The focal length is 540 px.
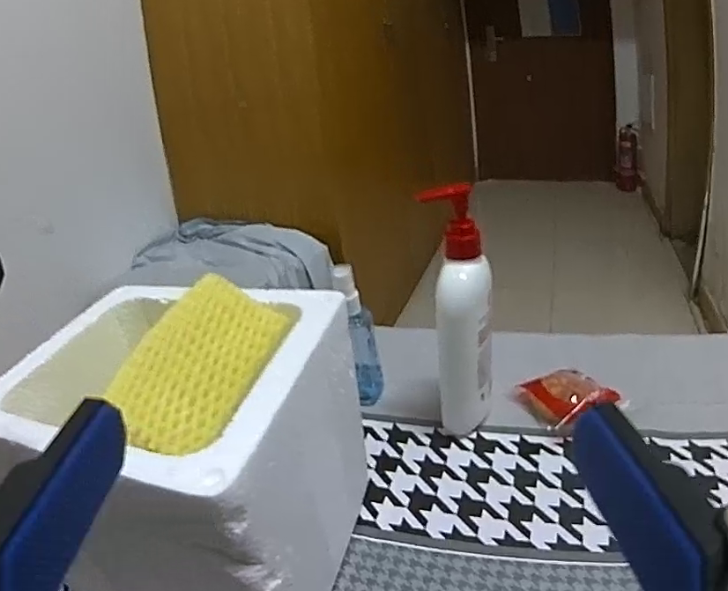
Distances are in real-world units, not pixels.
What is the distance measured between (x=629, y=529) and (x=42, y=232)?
1450mm

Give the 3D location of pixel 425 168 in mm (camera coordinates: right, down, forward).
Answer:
(290, -592, 2477)

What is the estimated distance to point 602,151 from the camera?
3.496m

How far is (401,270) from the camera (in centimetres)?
220.3

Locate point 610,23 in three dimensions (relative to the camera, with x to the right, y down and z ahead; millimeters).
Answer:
(1708, -1817, 3072)

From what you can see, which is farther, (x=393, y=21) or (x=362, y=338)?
(x=393, y=21)

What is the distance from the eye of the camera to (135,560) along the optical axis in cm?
23.0

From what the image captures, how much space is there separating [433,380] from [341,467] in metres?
0.206

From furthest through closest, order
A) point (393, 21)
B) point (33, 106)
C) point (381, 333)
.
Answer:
point (393, 21) → point (33, 106) → point (381, 333)

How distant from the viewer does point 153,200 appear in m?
1.628

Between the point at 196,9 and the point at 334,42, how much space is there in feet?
1.421

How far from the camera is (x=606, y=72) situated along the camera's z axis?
3240 mm

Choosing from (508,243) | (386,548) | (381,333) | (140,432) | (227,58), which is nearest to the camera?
(140,432)

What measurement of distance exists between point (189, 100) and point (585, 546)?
5.225 ft

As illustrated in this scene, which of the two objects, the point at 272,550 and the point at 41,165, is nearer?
the point at 272,550

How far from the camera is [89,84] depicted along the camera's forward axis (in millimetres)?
1300

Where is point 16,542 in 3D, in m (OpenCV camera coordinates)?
(-0.053, 0.040, 0.065)

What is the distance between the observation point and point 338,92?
1.506 m

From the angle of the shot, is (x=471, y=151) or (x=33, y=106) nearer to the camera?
(x=33, y=106)

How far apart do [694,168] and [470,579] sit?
8.848ft

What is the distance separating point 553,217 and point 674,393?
110.39 inches

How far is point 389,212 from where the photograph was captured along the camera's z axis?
2.003m

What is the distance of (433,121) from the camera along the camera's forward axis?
2.602 metres
